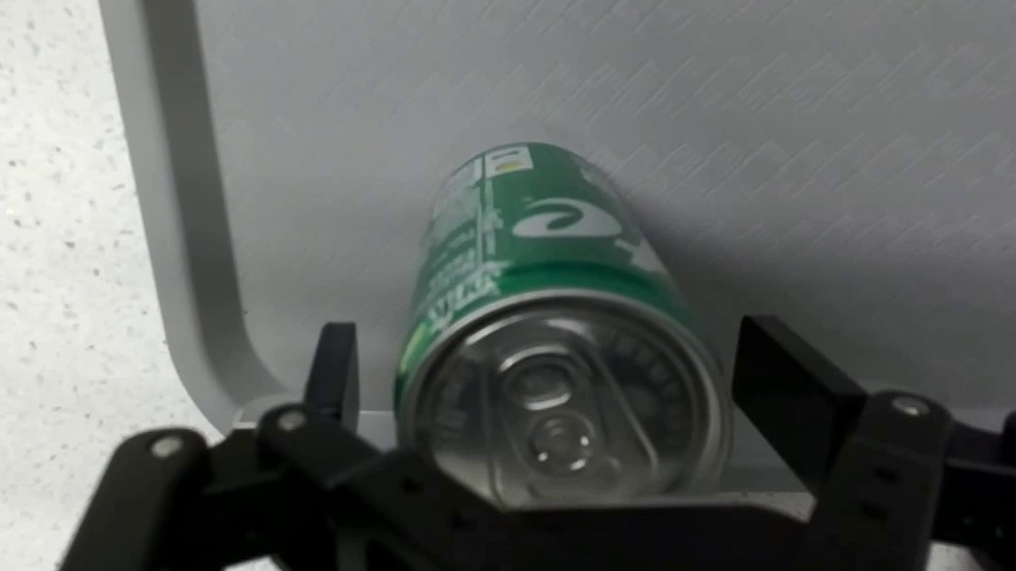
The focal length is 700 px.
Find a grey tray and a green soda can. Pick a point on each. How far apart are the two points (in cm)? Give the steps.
Grey tray: pixel (369, 45), depth ≈ 19.5 cm
Green soda can: pixel (552, 251), depth ≈ 11.9 cm
Offset in the image plane ≈ 6.9 cm
Depth offset = 19.5 - 11.9 = 7.6 cm
Distance = sqrt(offset in the image plane^2 + depth offset^2) = sqrt(6.9^2 + 7.6^2) = 10.3 cm
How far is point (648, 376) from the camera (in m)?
0.112
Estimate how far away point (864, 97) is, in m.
0.191
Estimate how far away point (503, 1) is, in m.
0.189
